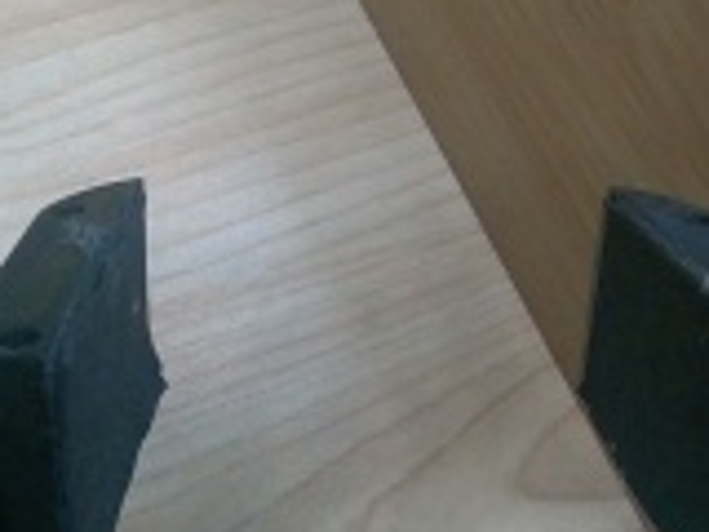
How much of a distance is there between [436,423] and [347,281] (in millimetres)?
27

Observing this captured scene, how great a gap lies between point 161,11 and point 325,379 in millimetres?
77

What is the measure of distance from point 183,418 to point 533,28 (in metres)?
0.079

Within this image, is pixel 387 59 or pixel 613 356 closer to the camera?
pixel 613 356

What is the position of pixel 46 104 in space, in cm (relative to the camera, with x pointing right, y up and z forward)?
(-5.3, 2.8, 16.0)

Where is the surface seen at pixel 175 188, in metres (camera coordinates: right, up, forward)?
(-0.030, 0.013, 0.159)

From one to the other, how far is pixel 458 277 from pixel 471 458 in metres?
0.032

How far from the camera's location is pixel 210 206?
0.159 meters

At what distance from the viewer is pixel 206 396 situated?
14.3cm

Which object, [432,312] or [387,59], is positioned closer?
[432,312]

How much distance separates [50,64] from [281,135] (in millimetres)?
42

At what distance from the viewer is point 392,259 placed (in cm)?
16.4

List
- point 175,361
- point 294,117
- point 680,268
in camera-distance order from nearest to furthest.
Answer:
point 680,268 → point 175,361 → point 294,117

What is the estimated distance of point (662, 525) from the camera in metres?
0.093

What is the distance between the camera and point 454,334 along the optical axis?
16.0 centimetres

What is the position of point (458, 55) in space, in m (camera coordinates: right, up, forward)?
(0.018, 0.037, 0.167)

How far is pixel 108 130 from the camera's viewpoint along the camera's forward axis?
0.161 metres

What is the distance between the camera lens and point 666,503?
92mm

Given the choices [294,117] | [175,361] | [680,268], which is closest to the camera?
[680,268]

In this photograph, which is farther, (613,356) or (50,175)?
(50,175)

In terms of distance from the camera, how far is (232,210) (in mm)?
160

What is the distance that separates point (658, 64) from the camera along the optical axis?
0.128 metres

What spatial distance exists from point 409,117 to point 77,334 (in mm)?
113
